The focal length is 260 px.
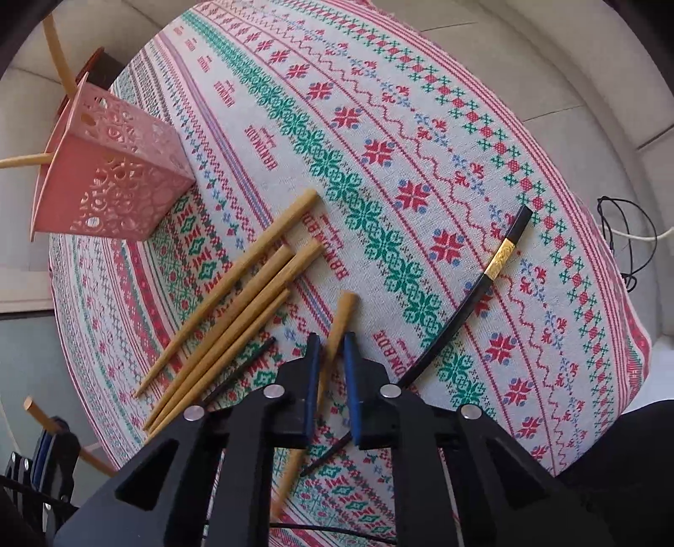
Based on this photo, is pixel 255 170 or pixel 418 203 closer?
pixel 418 203

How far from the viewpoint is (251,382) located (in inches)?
5.46

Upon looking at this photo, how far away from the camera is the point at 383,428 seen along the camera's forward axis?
66mm

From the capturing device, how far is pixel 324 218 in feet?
0.42

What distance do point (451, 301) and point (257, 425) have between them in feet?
0.31

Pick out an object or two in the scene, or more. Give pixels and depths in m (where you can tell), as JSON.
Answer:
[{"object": "thin black chopstick", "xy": [244, 366], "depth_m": 0.138}, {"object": "round table", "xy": [442, 139], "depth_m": 0.110}, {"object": "gold band", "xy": [500, 260]}, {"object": "pink perforated holder", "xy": [114, 177]}]

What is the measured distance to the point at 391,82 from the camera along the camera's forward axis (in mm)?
116

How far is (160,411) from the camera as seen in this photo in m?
0.17

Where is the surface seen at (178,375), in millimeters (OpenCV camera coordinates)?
(-109, 68, 151)

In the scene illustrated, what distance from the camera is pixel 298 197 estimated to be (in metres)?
0.12

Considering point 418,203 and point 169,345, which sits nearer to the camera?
point 418,203

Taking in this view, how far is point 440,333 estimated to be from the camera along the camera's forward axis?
0.364 feet

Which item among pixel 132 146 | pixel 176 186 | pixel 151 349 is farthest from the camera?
pixel 151 349

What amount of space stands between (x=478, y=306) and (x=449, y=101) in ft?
0.36

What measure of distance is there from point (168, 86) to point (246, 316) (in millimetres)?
247

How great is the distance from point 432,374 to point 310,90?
0.570 feet

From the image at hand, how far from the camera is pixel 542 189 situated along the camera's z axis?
0.314ft

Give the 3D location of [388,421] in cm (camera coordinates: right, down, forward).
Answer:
(1.7, 4.3, 6.8)
